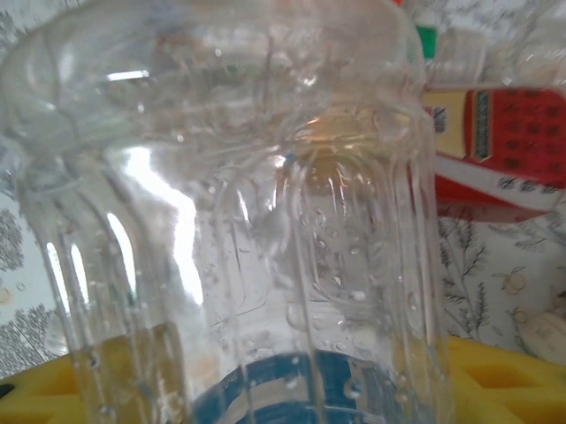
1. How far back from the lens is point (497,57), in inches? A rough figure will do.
9in.
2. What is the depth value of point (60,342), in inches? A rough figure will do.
9in.
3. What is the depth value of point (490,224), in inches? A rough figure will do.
8in.
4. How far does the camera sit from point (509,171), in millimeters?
153mm.
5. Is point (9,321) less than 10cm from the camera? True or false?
False.
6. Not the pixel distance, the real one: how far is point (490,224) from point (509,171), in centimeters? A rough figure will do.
7cm.
